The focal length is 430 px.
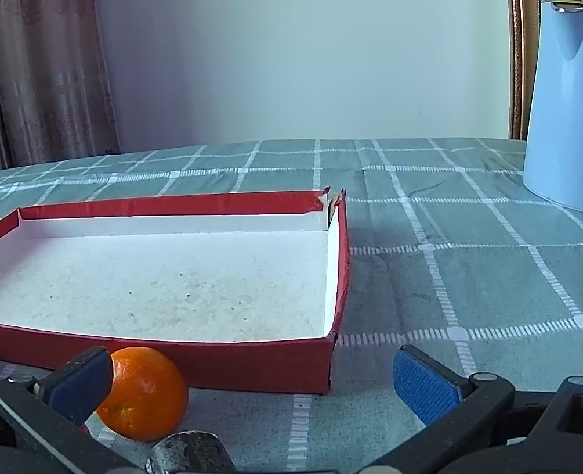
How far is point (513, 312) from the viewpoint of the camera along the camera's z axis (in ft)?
0.826

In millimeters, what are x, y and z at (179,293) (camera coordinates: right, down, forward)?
(-78, 39, 294)

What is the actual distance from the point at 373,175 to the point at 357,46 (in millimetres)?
701

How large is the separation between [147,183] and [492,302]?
42.8 centimetres

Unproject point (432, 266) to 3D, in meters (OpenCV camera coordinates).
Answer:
(0.105, 0.021, 0.311)

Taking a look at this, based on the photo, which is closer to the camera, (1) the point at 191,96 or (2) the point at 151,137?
(1) the point at 191,96

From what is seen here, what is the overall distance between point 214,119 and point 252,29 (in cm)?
29.9

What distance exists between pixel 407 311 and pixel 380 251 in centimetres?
8.0

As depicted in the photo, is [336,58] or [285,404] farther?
[336,58]

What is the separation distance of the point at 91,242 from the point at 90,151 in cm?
111.8

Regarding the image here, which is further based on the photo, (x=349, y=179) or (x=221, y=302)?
(x=349, y=179)

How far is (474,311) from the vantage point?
0.257 meters

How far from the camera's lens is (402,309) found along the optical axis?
0.265 m

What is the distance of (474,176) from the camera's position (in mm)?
494

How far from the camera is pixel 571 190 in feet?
1.313

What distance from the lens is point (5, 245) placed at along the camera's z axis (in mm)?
359

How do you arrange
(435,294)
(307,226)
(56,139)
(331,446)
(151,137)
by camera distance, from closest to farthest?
(331,446) < (435,294) < (307,226) < (56,139) < (151,137)

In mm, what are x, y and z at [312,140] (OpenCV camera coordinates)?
(35, -152, 679)

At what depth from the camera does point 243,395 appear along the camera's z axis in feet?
0.679

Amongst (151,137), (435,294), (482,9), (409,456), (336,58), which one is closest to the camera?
(409,456)

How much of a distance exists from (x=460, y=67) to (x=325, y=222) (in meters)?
0.852

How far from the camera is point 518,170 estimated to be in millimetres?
519

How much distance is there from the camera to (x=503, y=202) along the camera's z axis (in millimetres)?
419
